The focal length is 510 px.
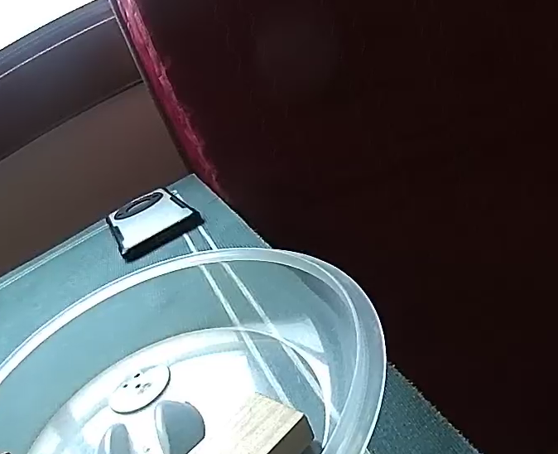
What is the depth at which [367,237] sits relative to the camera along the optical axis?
56.9cm

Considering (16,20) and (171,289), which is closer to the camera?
(171,289)

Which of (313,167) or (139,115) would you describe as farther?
(139,115)

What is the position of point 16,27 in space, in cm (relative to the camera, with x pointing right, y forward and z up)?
(-45.1, 75.2, 36.1)

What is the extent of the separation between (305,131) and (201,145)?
10.6cm

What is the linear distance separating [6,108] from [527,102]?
2.346 feet

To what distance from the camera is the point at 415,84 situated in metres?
0.547

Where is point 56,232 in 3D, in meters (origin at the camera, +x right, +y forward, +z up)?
(-0.333, 0.718, 0.004)

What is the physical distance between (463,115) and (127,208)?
1.308ft

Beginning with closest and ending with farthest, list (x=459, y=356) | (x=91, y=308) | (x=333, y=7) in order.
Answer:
(x=91, y=308), (x=333, y=7), (x=459, y=356)

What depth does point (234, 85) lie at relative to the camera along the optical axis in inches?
19.43

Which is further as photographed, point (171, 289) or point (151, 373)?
point (171, 289)

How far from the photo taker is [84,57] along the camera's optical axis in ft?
2.229

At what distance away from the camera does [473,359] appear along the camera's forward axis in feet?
2.190

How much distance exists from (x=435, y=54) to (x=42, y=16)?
64.4 cm

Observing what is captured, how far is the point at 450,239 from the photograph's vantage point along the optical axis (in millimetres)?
606

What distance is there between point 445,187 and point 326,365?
42.6cm

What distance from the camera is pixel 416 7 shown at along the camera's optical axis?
0.526m

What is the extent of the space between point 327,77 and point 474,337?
0.404 m

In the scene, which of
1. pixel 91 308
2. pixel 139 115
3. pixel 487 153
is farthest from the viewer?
pixel 139 115

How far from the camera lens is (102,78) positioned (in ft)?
2.279

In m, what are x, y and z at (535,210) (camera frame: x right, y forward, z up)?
(0.350, 0.644, 0.034)

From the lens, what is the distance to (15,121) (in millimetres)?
668
